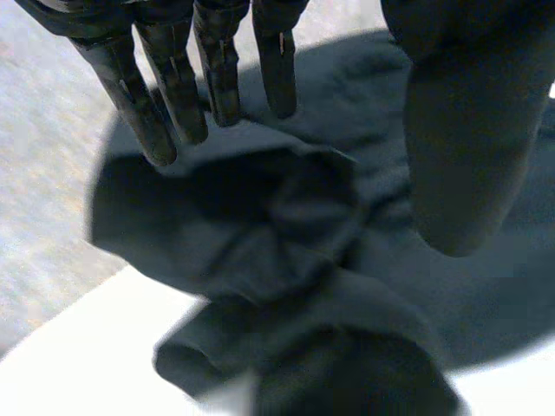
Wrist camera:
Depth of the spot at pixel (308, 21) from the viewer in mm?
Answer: About 707 millimeters from the camera.
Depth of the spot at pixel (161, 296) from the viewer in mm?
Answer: About 510 millimeters from the camera.
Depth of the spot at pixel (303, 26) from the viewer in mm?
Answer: About 702 millimeters from the camera.
